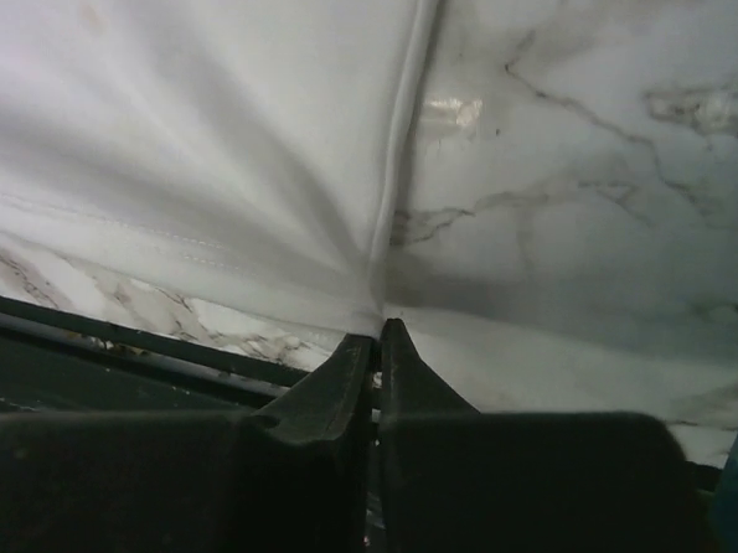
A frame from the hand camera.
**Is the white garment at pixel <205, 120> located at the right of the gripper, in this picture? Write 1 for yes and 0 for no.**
0

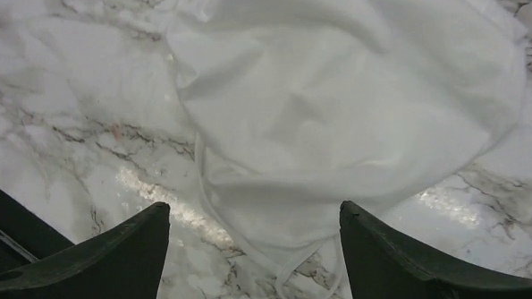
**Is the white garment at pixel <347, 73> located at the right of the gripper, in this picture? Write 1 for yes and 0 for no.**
1

